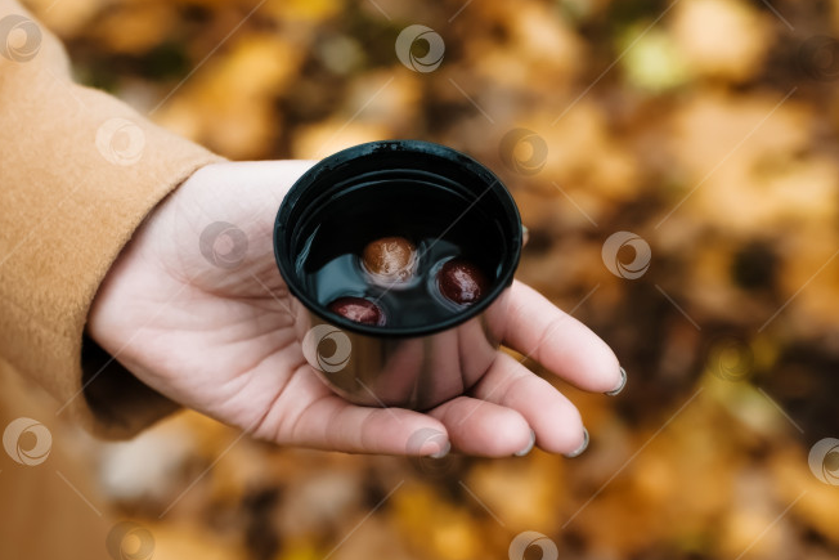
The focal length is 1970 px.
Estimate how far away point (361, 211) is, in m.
0.652
